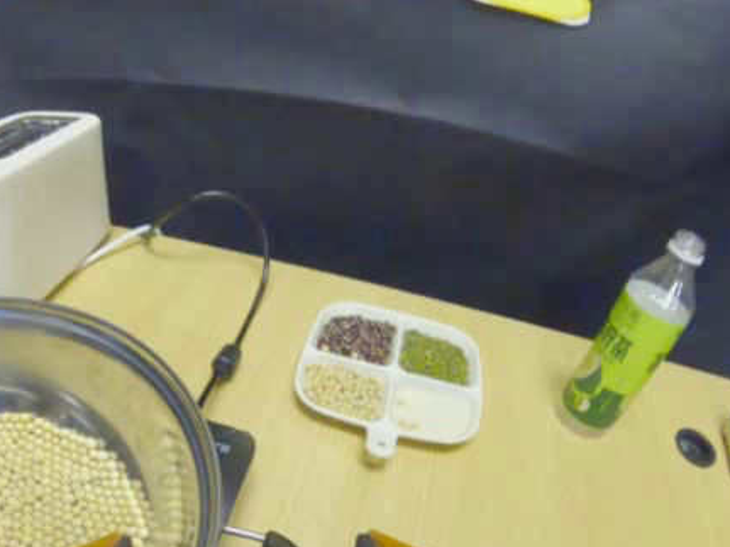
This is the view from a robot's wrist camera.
Query: is the spot at pixel (x=451, y=430) more distant from the lens than the spot at pixel (x=459, y=546)
Result: yep
Query: camera to the spot at pixel (x=492, y=354) longer than camera to the spot at pixel (x=77, y=337)?
Result: yep
Query: Depth to the spot at pixel (x=112, y=121), please. Roughly is fine. Reply in plain English.
Result: 63 centimetres, roughly.
Query: The spot at pixel (x=547, y=381) further away than the spot at pixel (x=320, y=378)?
Result: yep
Query: Please compute the straight-line distance between the spot at pixel (x=451, y=430) and the spot at pixel (x=459, y=546). Roughly is fine. Reply in plain English.
Result: Roughly 10 centimetres.
